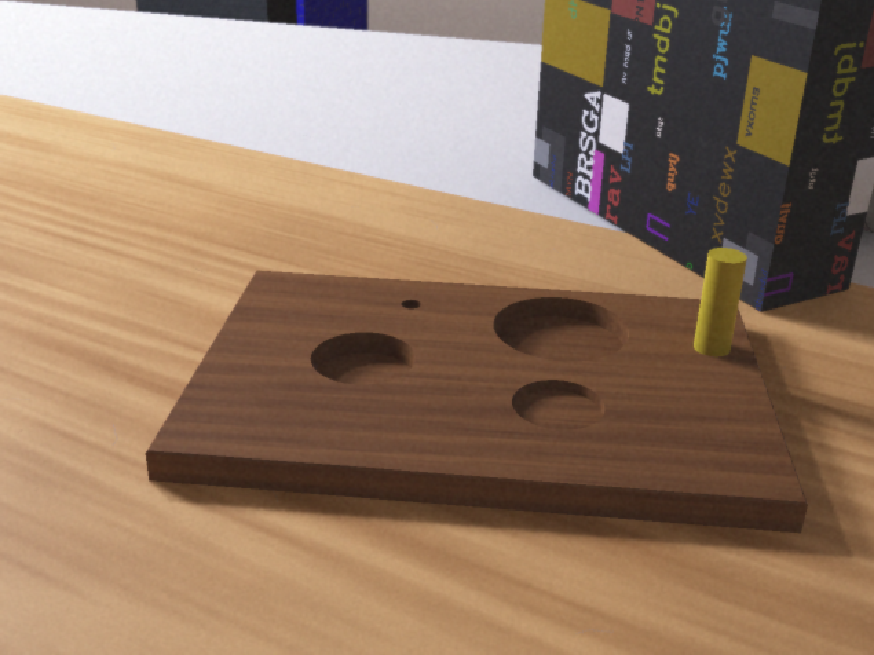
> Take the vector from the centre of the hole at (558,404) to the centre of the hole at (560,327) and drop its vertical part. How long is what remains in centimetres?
4.3cm
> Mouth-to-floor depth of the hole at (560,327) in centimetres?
0.7cm
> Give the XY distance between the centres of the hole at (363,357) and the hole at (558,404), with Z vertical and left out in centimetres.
5.7cm
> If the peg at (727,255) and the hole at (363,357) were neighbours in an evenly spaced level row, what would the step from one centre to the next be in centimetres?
10.0cm
